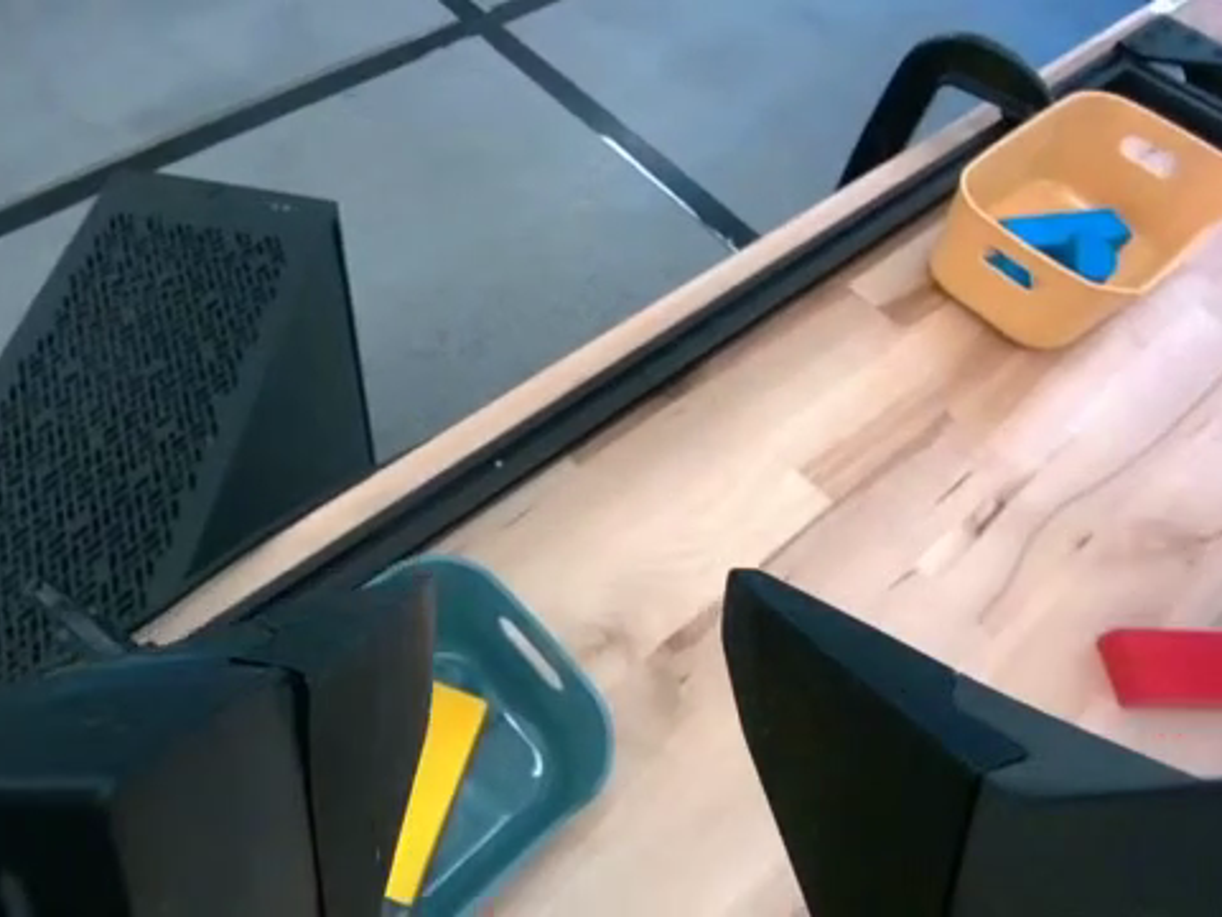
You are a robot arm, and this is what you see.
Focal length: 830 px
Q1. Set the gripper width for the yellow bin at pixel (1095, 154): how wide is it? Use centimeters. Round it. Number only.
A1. 11

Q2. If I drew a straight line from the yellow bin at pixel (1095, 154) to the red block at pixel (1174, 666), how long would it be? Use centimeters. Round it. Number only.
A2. 31

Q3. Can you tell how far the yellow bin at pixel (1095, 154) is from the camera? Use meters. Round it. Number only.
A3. 0.48

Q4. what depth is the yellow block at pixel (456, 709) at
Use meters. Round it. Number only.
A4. 0.31

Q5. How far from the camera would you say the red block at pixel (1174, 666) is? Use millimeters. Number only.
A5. 345

